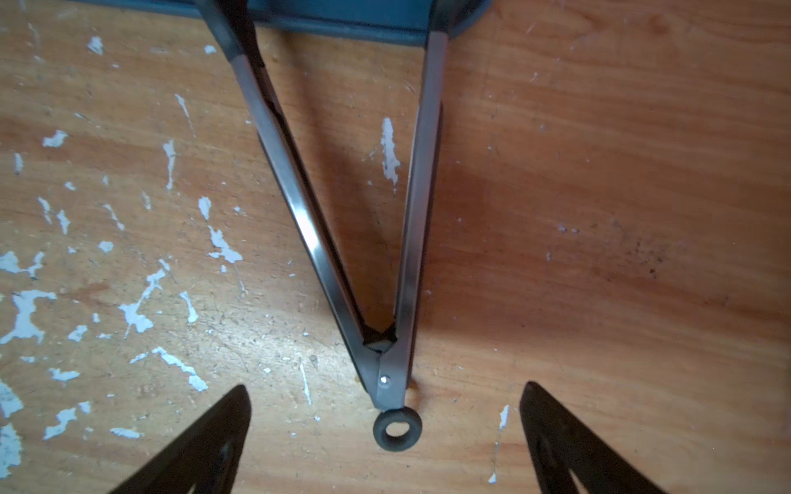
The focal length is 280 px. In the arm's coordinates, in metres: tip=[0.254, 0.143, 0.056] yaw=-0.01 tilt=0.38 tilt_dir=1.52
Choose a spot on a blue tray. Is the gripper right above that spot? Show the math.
Blue tray: pixel (383, 21)
Going straight down, the gripper lands at: (388, 360)
Gap right in the picture ≈ -0.002 m
Gap up in the picture ≈ 0.140 m
Picture right, in the arm's axes = (cos(yaw), sin(yaw)) = (cos(-0.01), sin(-0.01)) = (1.000, -0.010)
Picture up, in the arm's axes = (-sin(yaw), cos(yaw)) = (0.010, 1.000)
Move = gap right · picture right + gap up · picture up = -0.002 · (1.000, -0.010) + 0.140 · (0.010, 1.000) = (-0.001, 0.140) m
New position = tip + move = (0.254, 0.143) + (-0.001, 0.140) = (0.253, 0.283) m
Distance to move = √((-0.001)² + 0.140²) = 0.140 m
Lined up (within 0.02 m)? 0.140 ≥ 0.02, so no
